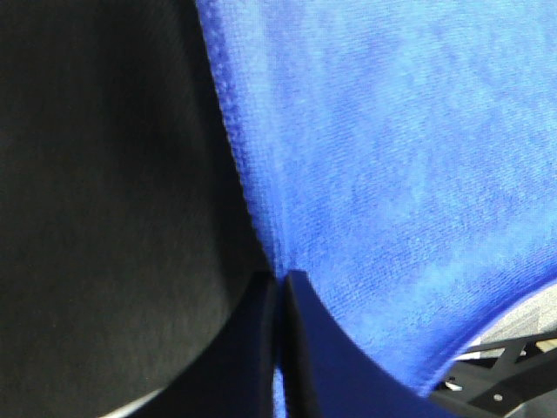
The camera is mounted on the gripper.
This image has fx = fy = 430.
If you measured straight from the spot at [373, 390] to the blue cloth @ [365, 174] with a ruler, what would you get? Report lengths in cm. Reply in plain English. The Euclidean distance from the spot at [373, 390] to the blue cloth @ [365, 174] measures 12.3 cm.
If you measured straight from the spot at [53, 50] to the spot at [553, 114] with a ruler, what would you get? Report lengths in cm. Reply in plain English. The Euclidean distance from the spot at [53, 50] to the spot at [553, 114] measures 23.0 cm.
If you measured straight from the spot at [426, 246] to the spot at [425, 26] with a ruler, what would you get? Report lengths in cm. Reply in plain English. The Euclidean distance from the spot at [426, 246] to the spot at [425, 26] measures 9.7 cm.
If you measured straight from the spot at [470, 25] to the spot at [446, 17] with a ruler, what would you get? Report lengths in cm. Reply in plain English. The Euclidean distance from the spot at [470, 25] to the spot at [446, 17] measures 1.4 cm.
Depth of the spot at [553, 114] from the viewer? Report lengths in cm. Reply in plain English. The z-distance from the camera to the spot at [553, 114] is 22.4 cm.
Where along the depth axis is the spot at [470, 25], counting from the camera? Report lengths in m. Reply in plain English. Relative to the camera, the spot at [470, 25] sits at a depth of 0.194 m.
